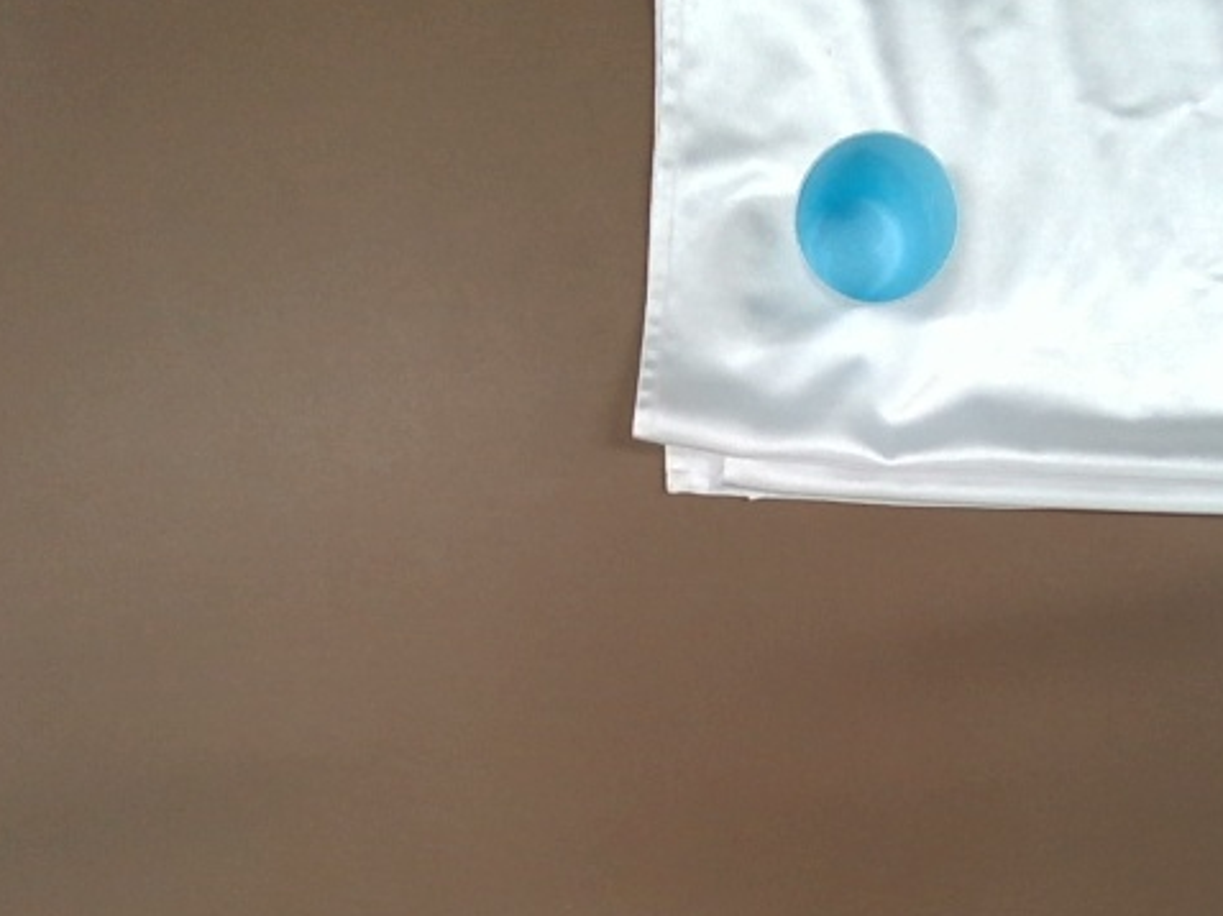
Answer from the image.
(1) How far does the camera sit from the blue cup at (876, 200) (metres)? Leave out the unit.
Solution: 0.486
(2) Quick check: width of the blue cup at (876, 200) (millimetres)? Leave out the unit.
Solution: 77
